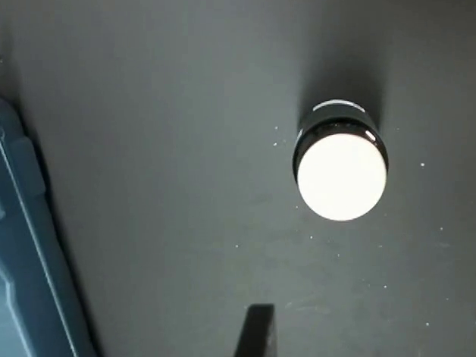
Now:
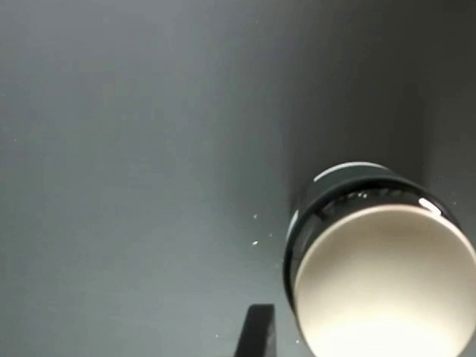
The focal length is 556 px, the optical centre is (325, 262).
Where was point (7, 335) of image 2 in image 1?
[122, 189]
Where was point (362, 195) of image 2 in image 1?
[337, 125]
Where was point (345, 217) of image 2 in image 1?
[324, 137]
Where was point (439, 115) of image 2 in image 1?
[392, 73]
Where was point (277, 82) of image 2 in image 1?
[295, 46]
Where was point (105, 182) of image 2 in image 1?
[187, 99]
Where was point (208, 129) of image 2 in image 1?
[252, 71]
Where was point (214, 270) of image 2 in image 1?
[249, 158]
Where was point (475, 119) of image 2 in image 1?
[413, 77]
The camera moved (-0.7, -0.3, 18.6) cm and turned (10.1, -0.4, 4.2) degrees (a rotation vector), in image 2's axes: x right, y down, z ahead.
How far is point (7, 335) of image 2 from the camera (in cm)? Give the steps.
Match in image 1: (122, 189)
Lens distortion: small
Corrected for the turn = (122, 189) rotated by (-10.1, 0.4, -4.2) degrees = (126, 302)
Parallax in x = 126 − 7 = 119 px
Pixels from centre = 126 − 325 = -199 px
Depth = (focal length × move right − pixels from centre × move ahead) / parallax = (556 × (-0.7) − (-199) × 18.6) / 119 = (-389.2 − (-3701.4)) / 119 = 3312.2 / 119 = 27.8 cm
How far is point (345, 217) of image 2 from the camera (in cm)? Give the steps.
Match in image 1: (324, 137)
Lens distortion: small
Corrected for the turn = (324, 137) rotated by (-10.1, 0.4, -4.2) degrees = (322, 237)
Parallax in x = 322 − 345 = -23 px
Pixels from centre = 322 − 325 = -3 px
Depth = (focal length × move right − pixels from centre × move ahead) / parallax = (556 × (-0.7) − (-3) × 18.6) / (-23) = (-389.2 − (-55.8)) / (-23) = -333.4 / (-23) = 14.5 cm
